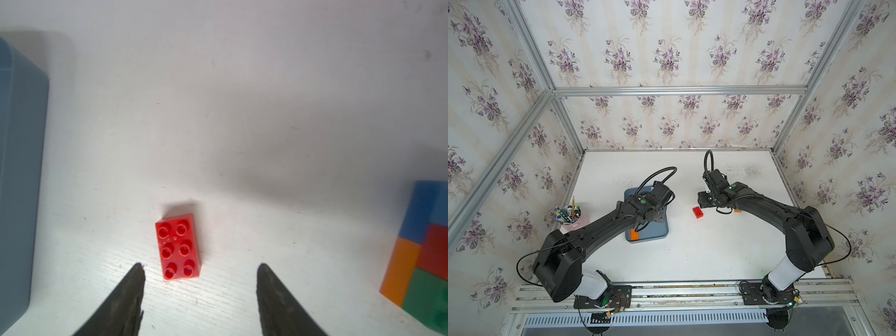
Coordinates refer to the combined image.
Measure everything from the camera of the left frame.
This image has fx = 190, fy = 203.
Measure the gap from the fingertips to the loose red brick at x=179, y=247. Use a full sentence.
The gap from the gripper tips to the loose red brick at x=179, y=247 is around 2.8 in.
